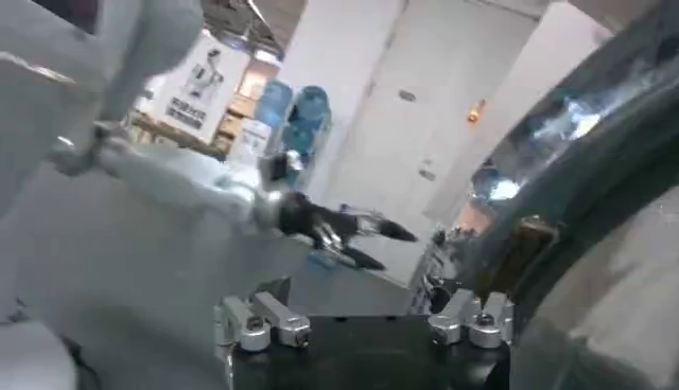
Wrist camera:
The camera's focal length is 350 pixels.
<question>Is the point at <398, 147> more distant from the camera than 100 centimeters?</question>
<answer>Yes</answer>
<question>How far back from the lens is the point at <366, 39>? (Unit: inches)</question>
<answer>104.3</answer>
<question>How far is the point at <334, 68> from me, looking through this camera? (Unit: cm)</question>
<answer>267.1</answer>
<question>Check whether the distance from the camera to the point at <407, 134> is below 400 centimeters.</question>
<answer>Yes</answer>
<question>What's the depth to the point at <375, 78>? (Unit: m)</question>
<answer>2.632</answer>
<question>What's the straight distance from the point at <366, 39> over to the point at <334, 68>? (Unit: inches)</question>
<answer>12.6</answer>
